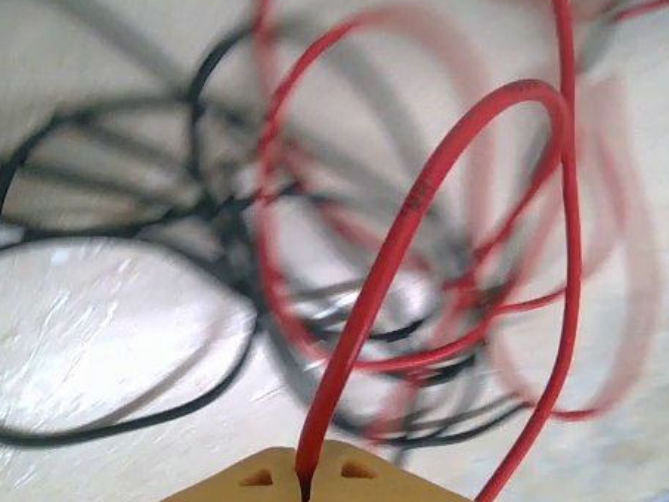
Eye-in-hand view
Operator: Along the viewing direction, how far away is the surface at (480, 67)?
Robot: 19.1 cm
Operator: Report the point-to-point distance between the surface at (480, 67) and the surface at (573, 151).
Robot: 4.9 cm
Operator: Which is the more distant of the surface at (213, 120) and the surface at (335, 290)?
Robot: the surface at (335, 290)
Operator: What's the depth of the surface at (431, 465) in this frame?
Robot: 22.4 cm
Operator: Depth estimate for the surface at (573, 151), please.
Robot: 21.0 cm
